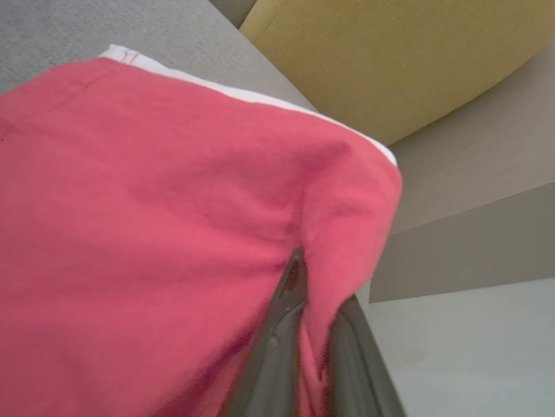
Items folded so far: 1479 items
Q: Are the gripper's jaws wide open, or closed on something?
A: Closed on something
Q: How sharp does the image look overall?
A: The image looks somewhat soft and slightly blurry.
Q: If you measured straight from pixel (90, 30) to the spot seen at (518, 116) with a ruler, what would you get?
A: approx. 0.503 metres
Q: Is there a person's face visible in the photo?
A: No
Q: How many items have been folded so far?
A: So far, 1479 items have been folded.
